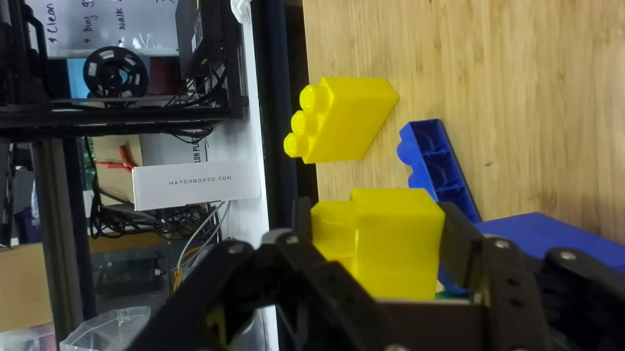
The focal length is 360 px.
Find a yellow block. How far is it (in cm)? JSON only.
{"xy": [348, 104], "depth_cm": 35.3}
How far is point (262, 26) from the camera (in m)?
0.677
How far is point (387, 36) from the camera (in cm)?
38.0
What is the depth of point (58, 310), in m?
1.015
